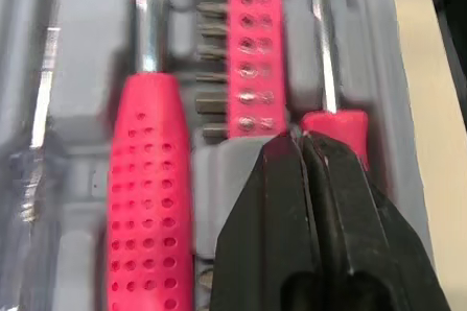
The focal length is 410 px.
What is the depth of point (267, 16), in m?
0.123
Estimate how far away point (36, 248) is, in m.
0.103
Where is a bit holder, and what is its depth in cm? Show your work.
Position in the image: (250, 64)
Edge pixels: (227, 64), (284, 61)
Size in pixels = sqrt((284 - 227)**2 + (64 - 61)**2) = 57 px
Actual size ~ 1.7 cm
Distance = focal length * actual size / size in pixels = 410 * 1.7 / 57 = 12.2 cm
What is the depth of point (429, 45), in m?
0.143
